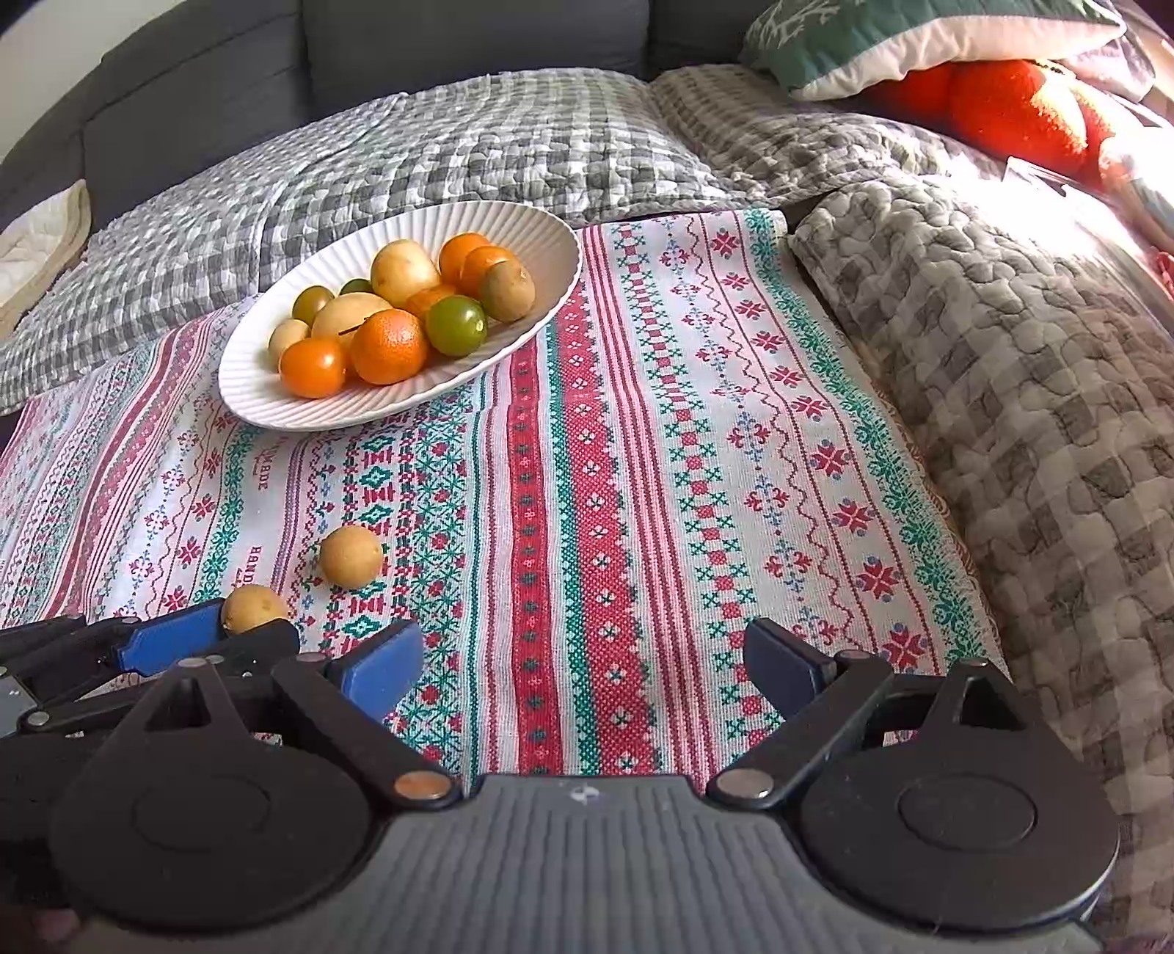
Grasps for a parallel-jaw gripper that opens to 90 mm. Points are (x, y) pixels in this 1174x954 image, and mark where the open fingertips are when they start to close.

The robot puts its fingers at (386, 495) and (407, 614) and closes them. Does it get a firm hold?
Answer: No

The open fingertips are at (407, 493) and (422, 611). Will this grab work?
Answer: No

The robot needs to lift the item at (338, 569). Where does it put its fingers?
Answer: [[351, 510], [371, 629]]

